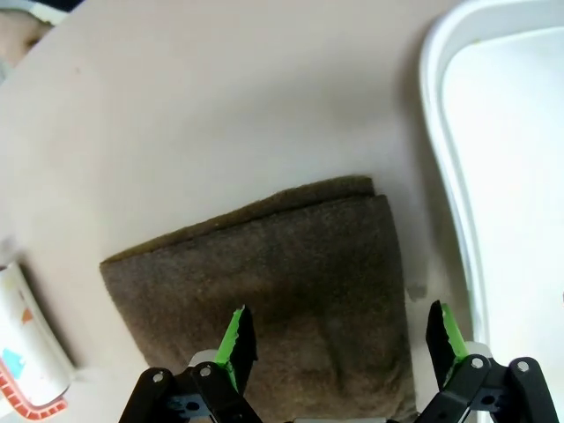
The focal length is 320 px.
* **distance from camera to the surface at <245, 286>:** 16 centimetres.
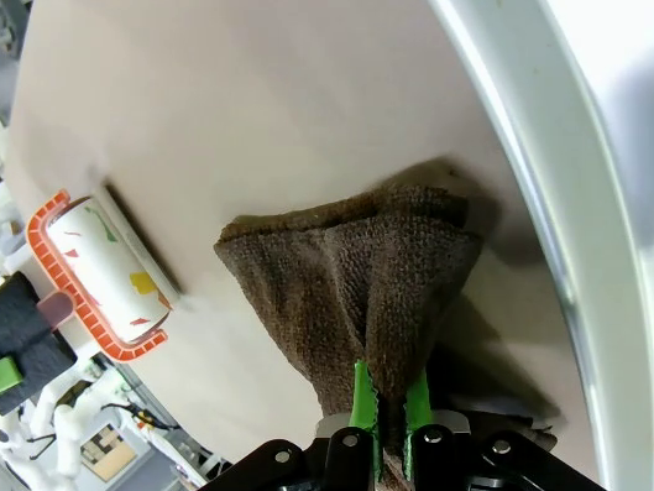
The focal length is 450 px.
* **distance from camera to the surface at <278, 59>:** 15 centimetres.
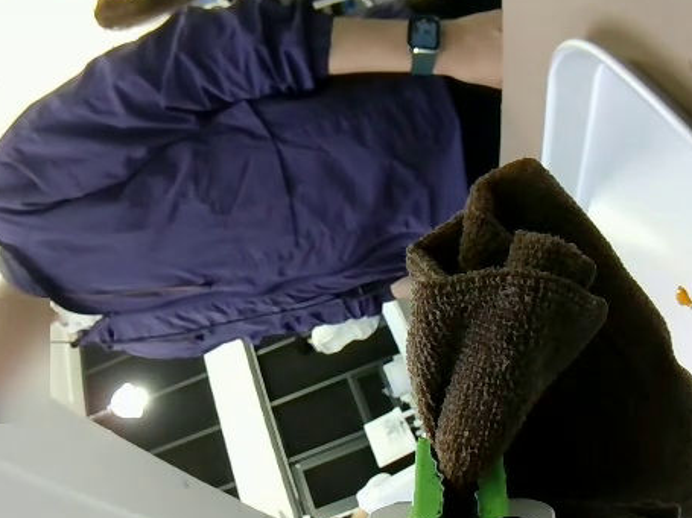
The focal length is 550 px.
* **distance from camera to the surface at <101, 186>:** 59 centimetres.
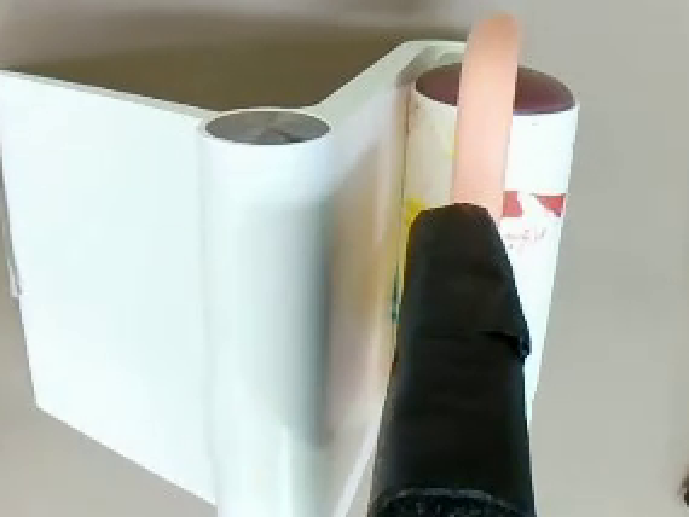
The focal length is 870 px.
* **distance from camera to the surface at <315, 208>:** 16 centimetres.
